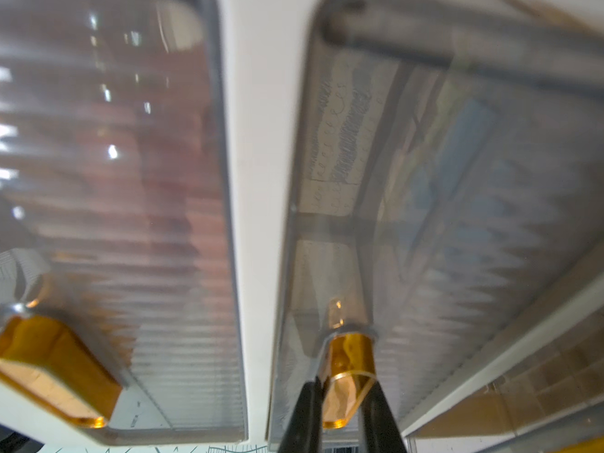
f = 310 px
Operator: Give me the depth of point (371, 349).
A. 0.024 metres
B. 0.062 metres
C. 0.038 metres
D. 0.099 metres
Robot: D
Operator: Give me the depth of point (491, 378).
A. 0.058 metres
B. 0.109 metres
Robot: B
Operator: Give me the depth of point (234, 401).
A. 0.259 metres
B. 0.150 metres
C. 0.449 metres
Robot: B
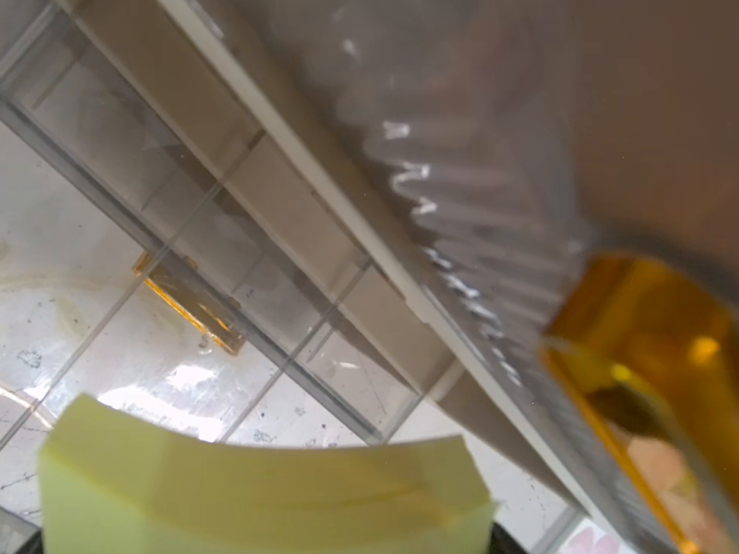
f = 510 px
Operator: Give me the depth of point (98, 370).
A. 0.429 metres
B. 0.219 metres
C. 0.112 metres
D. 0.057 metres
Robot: B
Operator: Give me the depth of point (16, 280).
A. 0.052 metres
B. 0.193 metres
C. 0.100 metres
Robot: B
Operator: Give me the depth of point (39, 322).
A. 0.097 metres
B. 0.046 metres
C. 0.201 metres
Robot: C
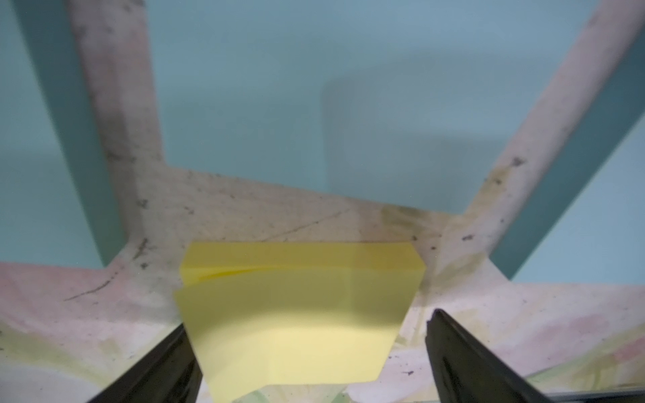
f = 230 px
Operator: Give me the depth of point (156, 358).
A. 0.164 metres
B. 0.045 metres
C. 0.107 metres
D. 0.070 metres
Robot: D
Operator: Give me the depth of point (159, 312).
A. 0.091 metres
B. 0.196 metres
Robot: A
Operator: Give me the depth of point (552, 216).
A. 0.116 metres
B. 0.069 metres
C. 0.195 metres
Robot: B
